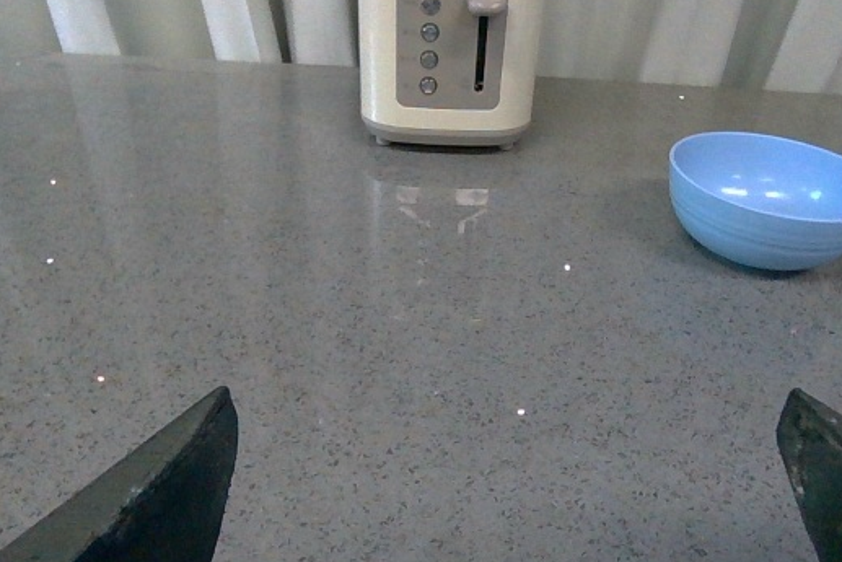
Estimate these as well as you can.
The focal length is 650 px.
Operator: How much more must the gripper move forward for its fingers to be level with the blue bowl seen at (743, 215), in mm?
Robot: 267mm
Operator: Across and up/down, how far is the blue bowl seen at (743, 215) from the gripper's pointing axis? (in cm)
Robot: right by 16.9cm, down by 9.0cm
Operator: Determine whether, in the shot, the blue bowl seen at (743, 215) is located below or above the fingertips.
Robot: above
